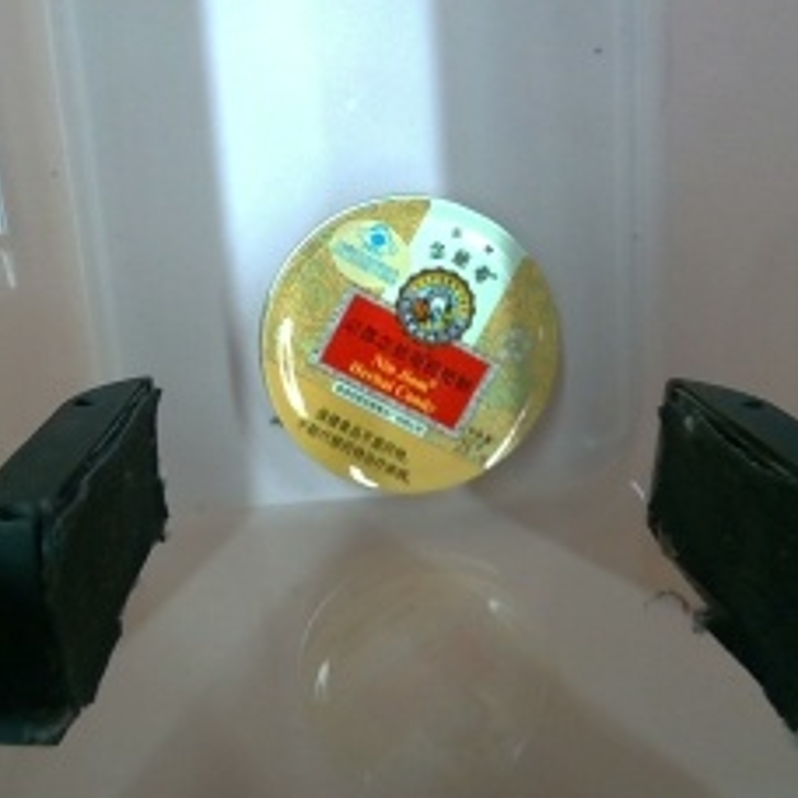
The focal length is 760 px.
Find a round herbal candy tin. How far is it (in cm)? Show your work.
Location: (407, 316)
Endpoints: (264, 344), (558, 344)
Size in the image = 558 - 264 = 294 px
True size: about 6.8 cm
Distance from the camera = focal length * true size / size in the image = 760 * 6.8 / 294 = 17.6 cm
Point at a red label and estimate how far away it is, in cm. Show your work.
Location: (425, 376)
Endpoints: (336, 326), (469, 396)
Size in the image = sqrt((469 - 336)^2 + (396 - 326)^2) = 150 px
True size: about 3.5 cm
Distance from the camera = focal length * true size / size in the image = 760 * 3.5 / 150 = 17.7 cm
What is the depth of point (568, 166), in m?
0.195
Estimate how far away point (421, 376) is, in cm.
17.7
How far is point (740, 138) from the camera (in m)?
0.194
